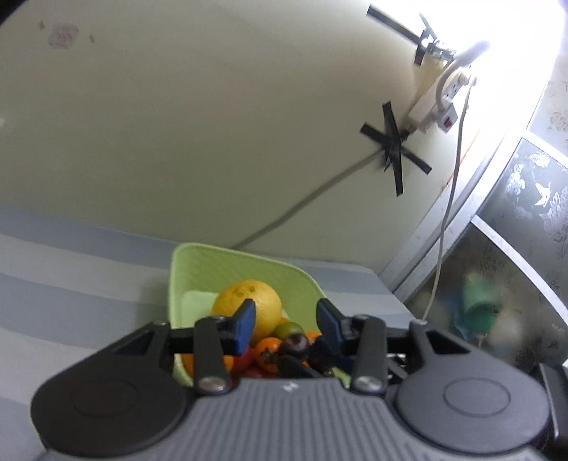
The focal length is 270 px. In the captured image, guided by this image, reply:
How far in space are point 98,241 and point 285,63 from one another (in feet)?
1.003

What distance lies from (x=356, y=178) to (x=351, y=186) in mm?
17

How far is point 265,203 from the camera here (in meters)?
0.382

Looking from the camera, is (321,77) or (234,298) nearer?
(234,298)

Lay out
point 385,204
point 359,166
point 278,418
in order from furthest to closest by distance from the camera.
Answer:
point 385,204
point 359,166
point 278,418

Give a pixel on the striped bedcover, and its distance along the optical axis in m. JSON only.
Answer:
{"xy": [71, 283], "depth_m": 0.188}

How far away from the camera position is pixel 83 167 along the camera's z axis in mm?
229

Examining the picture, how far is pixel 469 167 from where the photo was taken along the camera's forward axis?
1.672 feet

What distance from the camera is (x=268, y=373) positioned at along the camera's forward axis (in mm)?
181

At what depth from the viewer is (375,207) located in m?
0.492

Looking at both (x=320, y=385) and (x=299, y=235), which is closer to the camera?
(x=320, y=385)

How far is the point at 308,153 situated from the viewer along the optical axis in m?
0.356

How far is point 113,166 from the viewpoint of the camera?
250mm

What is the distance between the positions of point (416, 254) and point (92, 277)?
0.658m

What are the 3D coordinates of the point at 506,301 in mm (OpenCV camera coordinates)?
(503, 133, 449)

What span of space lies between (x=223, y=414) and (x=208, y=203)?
0.322 meters

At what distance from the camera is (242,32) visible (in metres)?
0.216

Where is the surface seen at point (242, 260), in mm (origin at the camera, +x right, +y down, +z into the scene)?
(-53, 18, 293)
